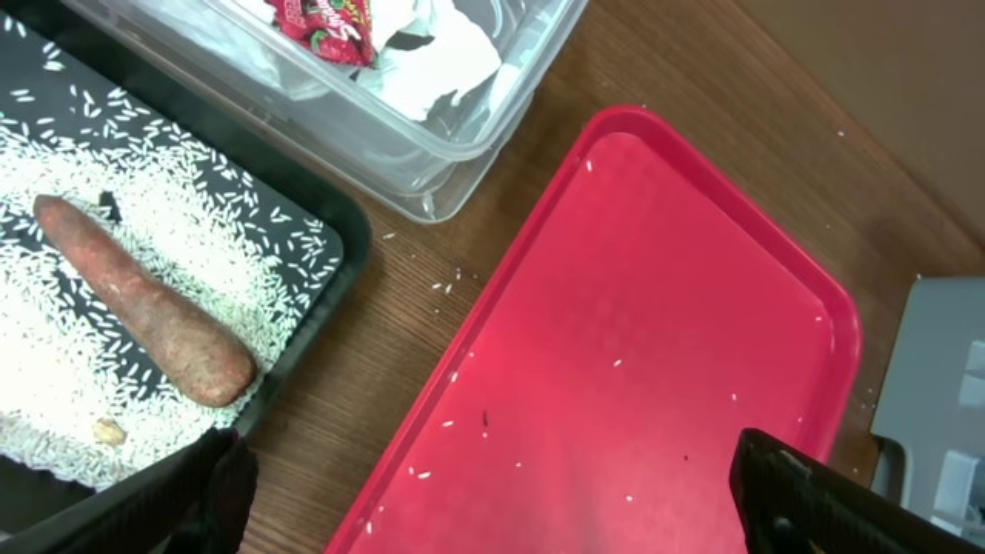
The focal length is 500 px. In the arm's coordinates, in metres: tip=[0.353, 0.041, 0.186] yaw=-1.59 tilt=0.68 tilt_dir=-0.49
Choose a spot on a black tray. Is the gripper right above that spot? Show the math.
Black tray: pixel (316, 285)
Spot straight below the gripper: (366, 383)
Gap right in the image ≈ -0.030 m
Gap up in the image ≈ 0.053 m
Image right, in the arm's axes = (cos(yaw), sin(yaw)) = (cos(-1.59), sin(-1.59)) = (-0.019, -1.000)
Image up, in the arm's axes = (-sin(yaw), cos(yaw)) = (1.000, -0.019)
Move = gap right * image right + gap up * image up = -0.030 * (-0.019, -1.000) + 0.053 * (1.000, -0.019) = (0.054, 0.029) m
New position = tip + move = (0.353, 0.041) + (0.054, 0.029) = (0.407, 0.070) m
Distance to move = sqrt(0.054^2 + 0.029^2) = 0.061 m
Lined up (within 0.02 m)? 0.061 >= 0.02, so no
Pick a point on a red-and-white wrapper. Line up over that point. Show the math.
Red-and-white wrapper: pixel (325, 23)
Spot straight below the gripper: (366, 383)
Gap right in the image ≈ -0.035 m
Gap up in the image ≈ 0.186 m
Image right, in the arm's axes = (cos(yaw), sin(yaw)) = (cos(-1.59), sin(-1.59)) = (-0.019, -1.000)
Image up, in the arm's axes = (-sin(yaw), cos(yaw)) = (1.000, -0.019)
Move = gap right * image right + gap up * image up = -0.035 * (-0.019, -1.000) + 0.186 * (1.000, -0.019) = (0.187, 0.031) m
New position = tip + move = (0.353, 0.041) + (0.187, 0.031) = (0.540, 0.072) m
Distance to move = sqrt(0.187^2 + 0.031^2) = 0.190 m
Lined up already (within 0.02 m)? 0.190 >= 0.02, so no
